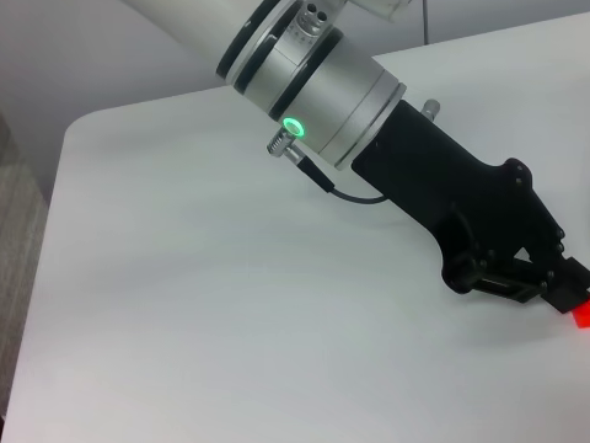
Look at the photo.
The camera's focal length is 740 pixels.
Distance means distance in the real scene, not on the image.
Operator: how far point (x=124, y=401) from point (x=352, y=147)
Robot: Going straight from point (x=124, y=401) to point (x=352, y=147) covers 18.4 centimetres.
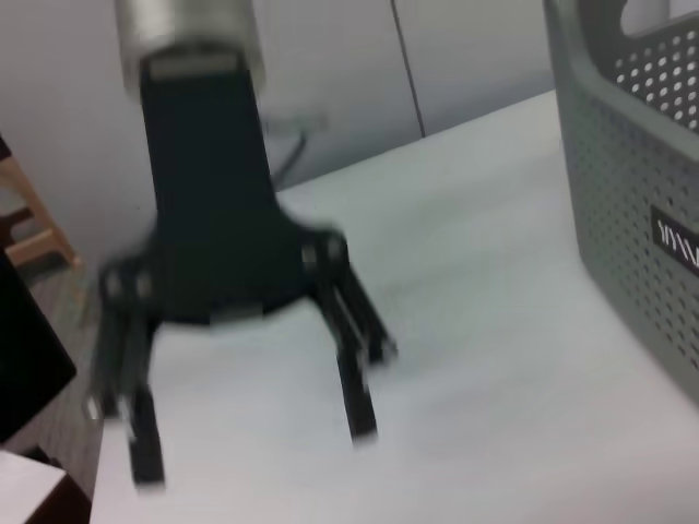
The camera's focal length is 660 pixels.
Operator: how far point (x=360, y=60) from point (x=401, y=486)
Robot: Going straight from point (x=360, y=60) to point (x=401, y=486) covers 43.1 centimetres.
